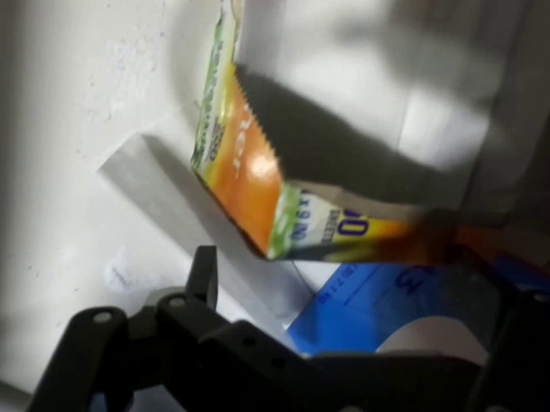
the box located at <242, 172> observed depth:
16.6 centimeters
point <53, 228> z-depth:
24.8 centimeters
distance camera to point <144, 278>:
27.3 centimeters
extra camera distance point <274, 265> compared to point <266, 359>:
21.0 centimeters
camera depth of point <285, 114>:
24.5 centimeters
